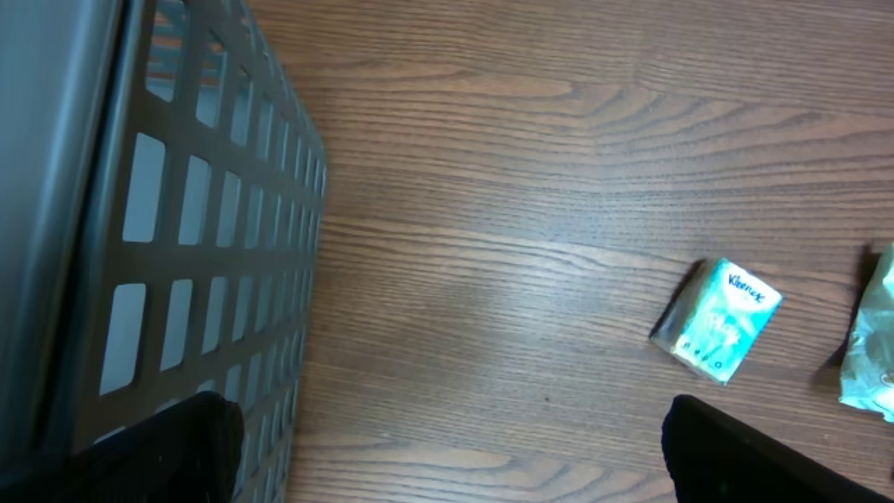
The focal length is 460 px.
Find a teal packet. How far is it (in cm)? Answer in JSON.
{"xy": [724, 306], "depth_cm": 30.5}
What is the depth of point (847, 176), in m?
0.335
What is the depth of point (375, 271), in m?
0.342
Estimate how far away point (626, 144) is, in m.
0.340
